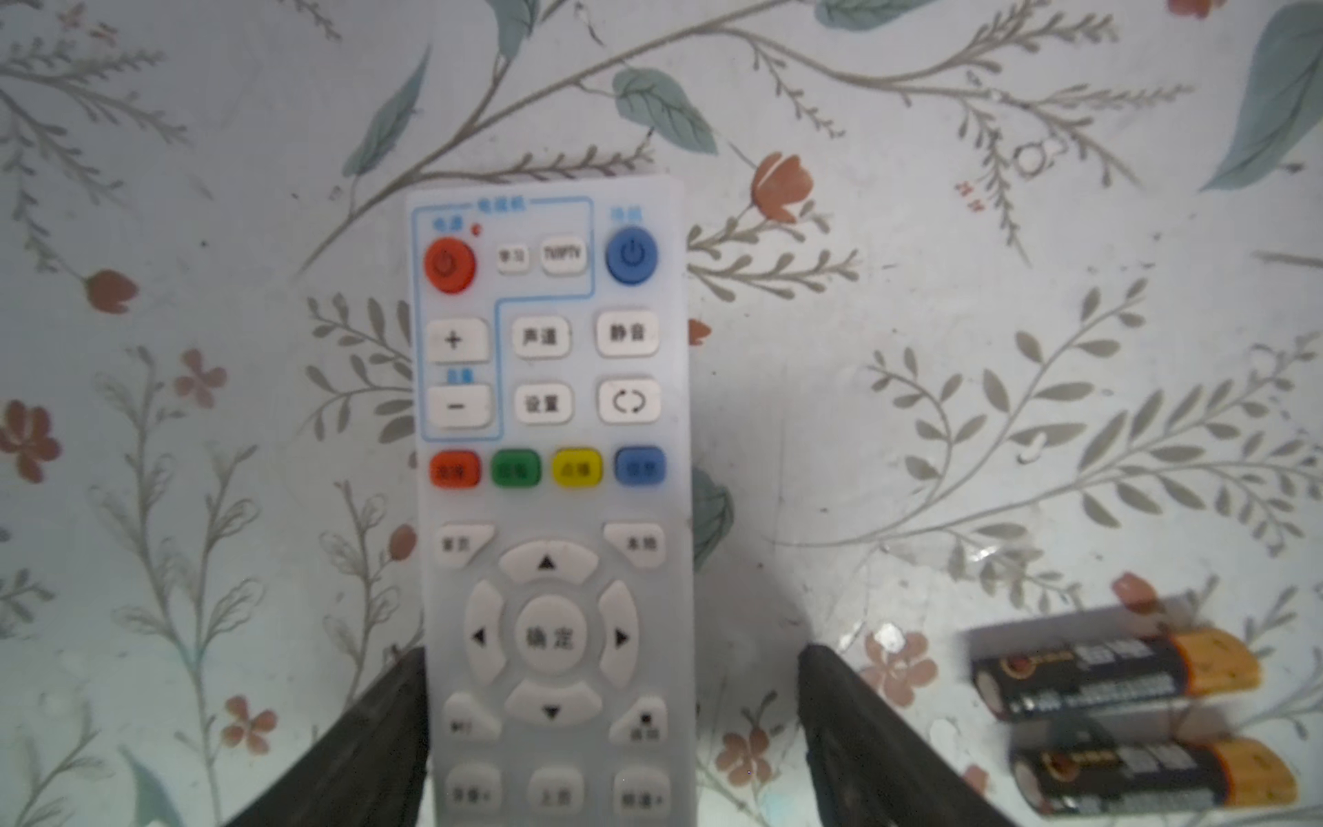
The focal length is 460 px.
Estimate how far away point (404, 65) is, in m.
0.093
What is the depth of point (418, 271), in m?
0.078
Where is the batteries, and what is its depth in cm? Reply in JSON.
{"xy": [1116, 676], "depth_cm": 8.4}
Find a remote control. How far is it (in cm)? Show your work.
Position in the image: (552, 501)
Opposite edges: (418, 508), (691, 501)
Apparent size = sqrt((691 - 418)**2 + (508 - 501)**2) = 273 px
Physical size ~ 4.5 cm
Distance from the camera = focal length * physical size / apparent size = 460 * 4.5 / 273 = 7.6 cm
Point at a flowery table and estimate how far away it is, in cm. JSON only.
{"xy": [930, 321], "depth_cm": 9.0}
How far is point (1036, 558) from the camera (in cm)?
9.2
